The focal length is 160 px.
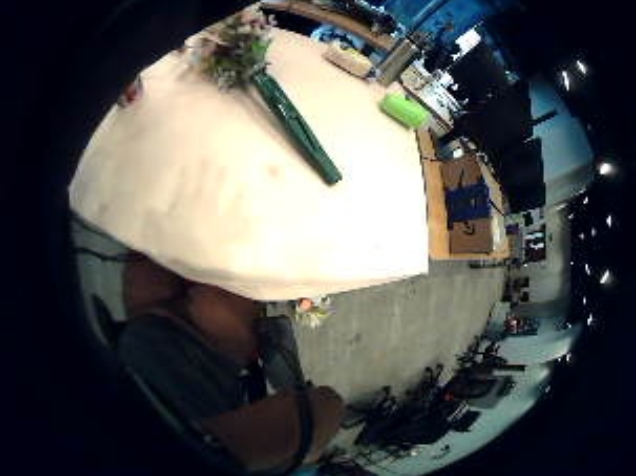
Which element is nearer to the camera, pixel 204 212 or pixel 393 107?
pixel 204 212

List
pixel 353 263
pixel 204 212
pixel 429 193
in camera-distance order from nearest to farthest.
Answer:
pixel 204 212 → pixel 353 263 → pixel 429 193

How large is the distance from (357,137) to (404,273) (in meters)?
0.332

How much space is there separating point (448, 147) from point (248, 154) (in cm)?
82.4

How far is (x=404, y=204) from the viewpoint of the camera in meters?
0.358

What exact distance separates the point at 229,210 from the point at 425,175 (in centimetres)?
55.9

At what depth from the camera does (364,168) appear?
31.8 cm

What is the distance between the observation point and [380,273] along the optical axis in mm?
315

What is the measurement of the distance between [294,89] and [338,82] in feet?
0.514

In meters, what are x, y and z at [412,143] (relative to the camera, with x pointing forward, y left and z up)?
(0.404, -0.300, 0.288)

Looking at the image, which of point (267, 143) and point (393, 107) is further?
point (393, 107)

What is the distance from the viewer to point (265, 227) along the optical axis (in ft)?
0.779

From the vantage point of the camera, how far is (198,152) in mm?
197

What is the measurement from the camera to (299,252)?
25.7 cm

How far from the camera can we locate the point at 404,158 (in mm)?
378

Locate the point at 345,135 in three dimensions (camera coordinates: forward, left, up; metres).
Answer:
(0.306, -0.060, 0.224)

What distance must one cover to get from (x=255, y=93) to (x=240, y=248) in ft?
1.008

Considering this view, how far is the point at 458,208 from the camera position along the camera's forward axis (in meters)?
0.427

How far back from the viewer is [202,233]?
0.202m

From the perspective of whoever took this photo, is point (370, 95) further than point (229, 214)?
Yes

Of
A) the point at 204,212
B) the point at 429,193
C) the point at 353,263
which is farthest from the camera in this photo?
the point at 429,193

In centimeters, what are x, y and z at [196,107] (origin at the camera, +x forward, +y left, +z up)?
(19.0, 23.2, 22.9)

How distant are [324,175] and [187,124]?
267 millimetres
